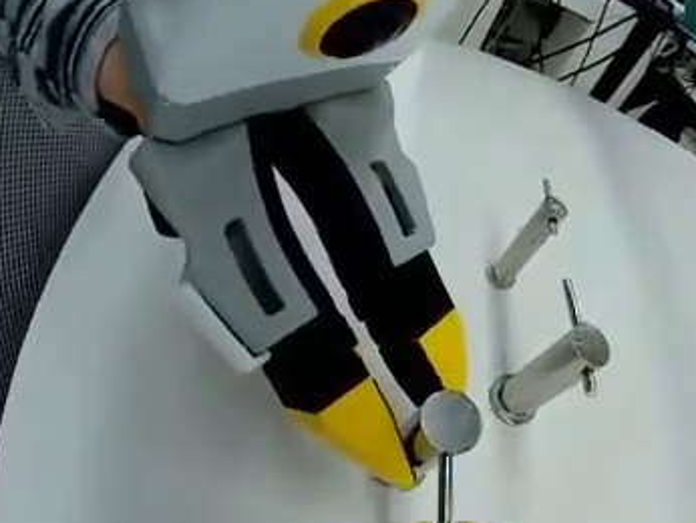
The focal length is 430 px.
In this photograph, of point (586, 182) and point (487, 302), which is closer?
point (487, 302)

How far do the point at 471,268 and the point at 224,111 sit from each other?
18.0cm

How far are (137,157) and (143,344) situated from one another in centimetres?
11.0

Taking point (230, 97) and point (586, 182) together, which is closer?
point (230, 97)

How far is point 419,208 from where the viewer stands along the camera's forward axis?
0.141 metres

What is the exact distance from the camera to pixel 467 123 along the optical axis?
33.9cm

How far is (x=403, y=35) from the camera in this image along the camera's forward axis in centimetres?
9.3

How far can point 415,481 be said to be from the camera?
0.126 metres

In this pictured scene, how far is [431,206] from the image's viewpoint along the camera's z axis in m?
0.265

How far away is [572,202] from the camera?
30.6 cm

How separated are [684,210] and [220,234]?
0.479 m

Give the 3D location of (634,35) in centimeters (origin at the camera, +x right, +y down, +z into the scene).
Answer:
(44.6, -41.3, 52.4)

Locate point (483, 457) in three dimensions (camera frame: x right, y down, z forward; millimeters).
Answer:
(61, 89, 171)

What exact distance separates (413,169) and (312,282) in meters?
0.055

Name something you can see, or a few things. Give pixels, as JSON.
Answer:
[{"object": "thin loose cotter pin", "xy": [445, 491]}]

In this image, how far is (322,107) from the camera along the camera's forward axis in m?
0.128

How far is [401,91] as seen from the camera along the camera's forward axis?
0.350 meters

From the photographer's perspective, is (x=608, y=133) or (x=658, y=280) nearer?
(x=658, y=280)
